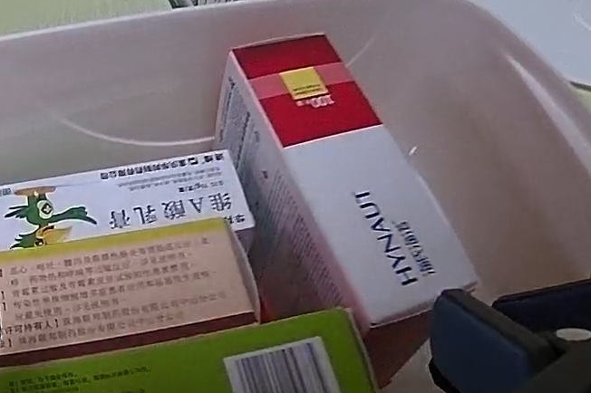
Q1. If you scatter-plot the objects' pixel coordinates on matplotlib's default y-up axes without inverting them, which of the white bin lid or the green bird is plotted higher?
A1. the green bird

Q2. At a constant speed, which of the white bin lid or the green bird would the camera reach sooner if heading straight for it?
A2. the green bird

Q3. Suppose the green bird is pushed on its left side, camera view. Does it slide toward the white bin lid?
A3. yes

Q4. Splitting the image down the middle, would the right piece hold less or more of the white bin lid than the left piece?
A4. more

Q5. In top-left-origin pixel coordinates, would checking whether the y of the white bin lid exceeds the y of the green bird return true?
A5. no

